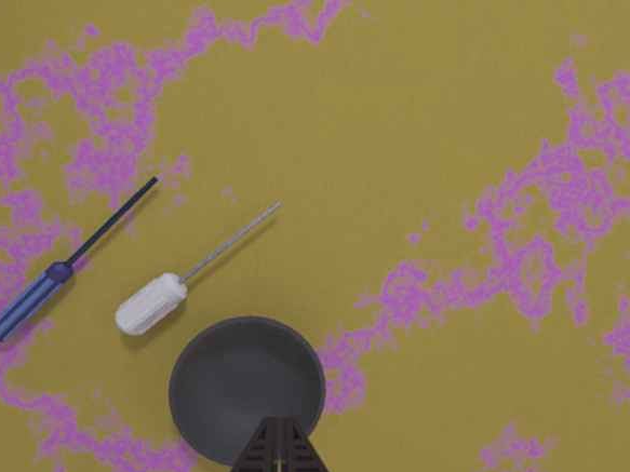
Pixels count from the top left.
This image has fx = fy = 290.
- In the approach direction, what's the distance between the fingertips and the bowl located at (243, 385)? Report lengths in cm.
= 8.8
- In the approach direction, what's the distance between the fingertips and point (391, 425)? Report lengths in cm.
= 9.5
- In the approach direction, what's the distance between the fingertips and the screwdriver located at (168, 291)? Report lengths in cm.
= 7.7
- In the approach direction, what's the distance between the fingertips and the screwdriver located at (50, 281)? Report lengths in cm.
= 8.1
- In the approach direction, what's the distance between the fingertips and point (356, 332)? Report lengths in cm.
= 10.1
